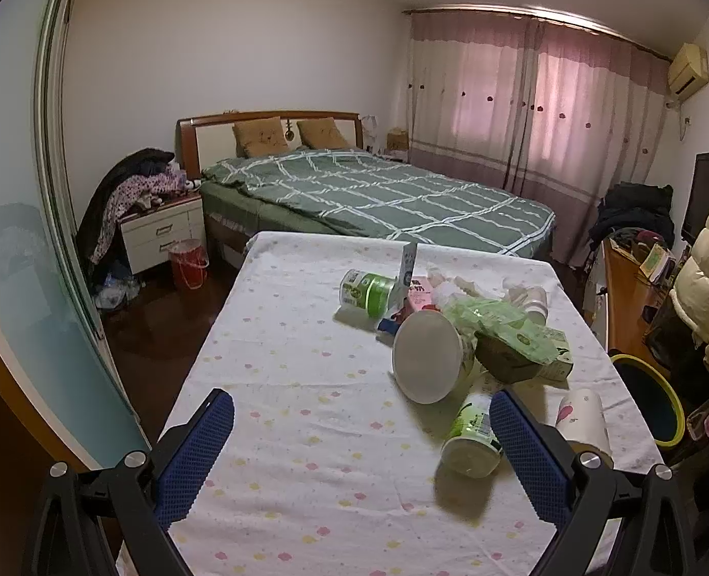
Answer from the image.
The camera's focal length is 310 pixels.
**Question:** Depth of the spot at (336, 255) from the viewer, in cm? A rough figure will do.
**Answer:** It's roughly 57 cm from the lens.

**Question:** Depth of the spot at (616, 195) from the viewer, in cm? A rough figure will do.
**Answer:** It's roughly 200 cm from the lens.

**Question:** Depth of the spot at (151, 141) from the viewer, in cm? A rough figure will do.
**Answer:** It's roughly 174 cm from the lens.

